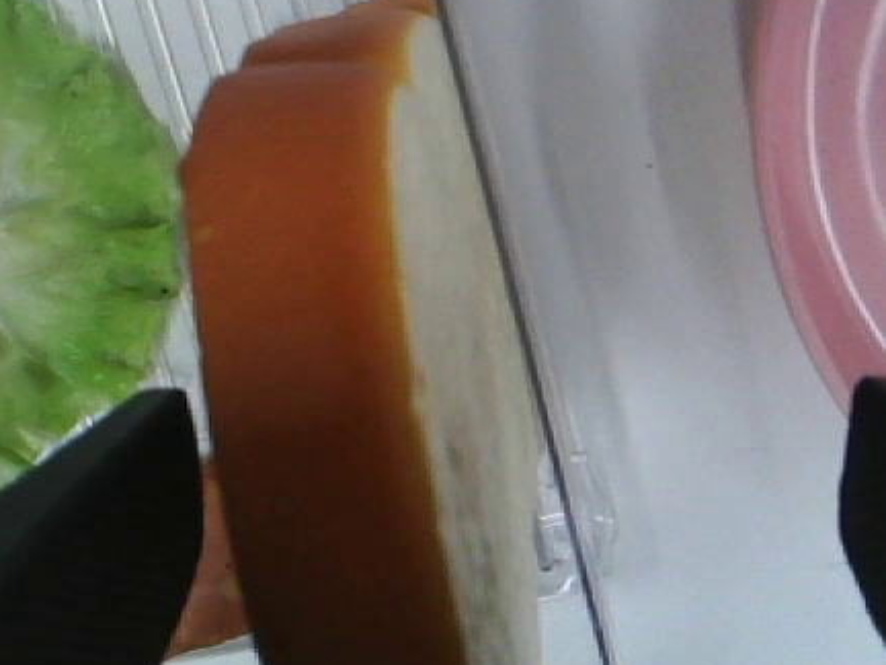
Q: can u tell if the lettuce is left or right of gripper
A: left
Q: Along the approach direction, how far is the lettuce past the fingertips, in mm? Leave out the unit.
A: 108
